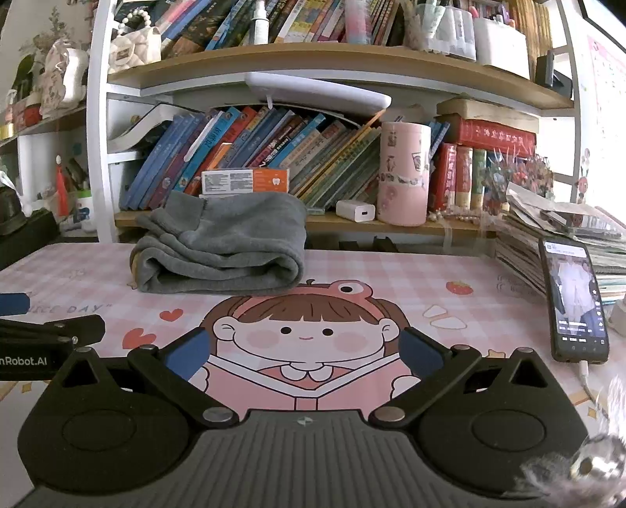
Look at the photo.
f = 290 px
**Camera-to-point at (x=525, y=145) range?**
17.5 inches.

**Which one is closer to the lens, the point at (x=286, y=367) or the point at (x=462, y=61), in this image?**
The point at (x=286, y=367).

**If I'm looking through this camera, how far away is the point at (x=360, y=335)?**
9.9 inches.

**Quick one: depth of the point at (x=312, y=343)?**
9.5 inches.

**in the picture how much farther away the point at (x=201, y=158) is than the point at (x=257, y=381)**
12.2 inches.

